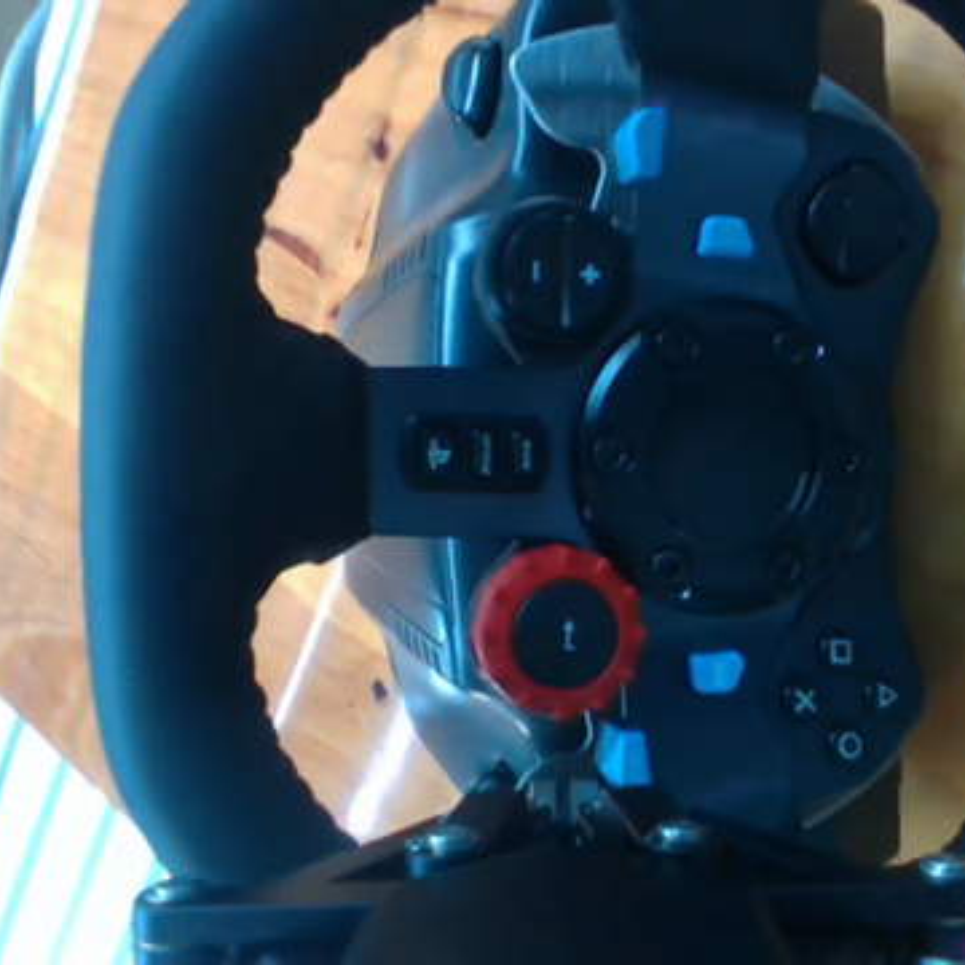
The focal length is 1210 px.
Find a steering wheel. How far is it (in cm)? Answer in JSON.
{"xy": [239, 467], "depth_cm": 22.2}
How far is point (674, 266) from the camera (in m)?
0.263
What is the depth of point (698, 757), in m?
0.282
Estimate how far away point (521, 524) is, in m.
0.257
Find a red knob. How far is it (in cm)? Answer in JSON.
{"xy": [556, 631], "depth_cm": 25.3}
